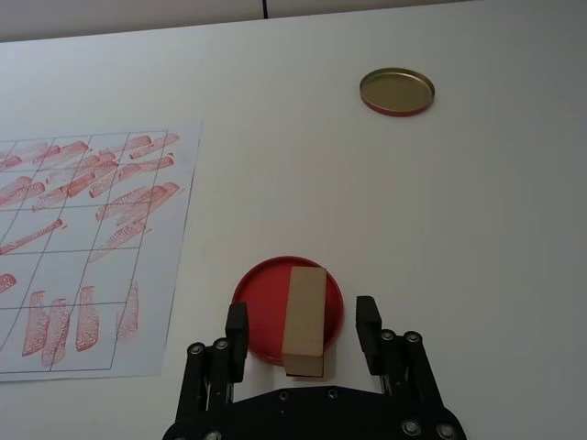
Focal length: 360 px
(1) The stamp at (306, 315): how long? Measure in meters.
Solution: 0.053m.
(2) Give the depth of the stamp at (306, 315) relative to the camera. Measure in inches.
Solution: 7.0in.
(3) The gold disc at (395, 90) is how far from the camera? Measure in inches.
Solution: 13.0in.
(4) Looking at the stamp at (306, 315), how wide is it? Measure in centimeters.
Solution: 1.9cm.
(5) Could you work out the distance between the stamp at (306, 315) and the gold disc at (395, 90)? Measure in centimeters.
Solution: 24.1cm.
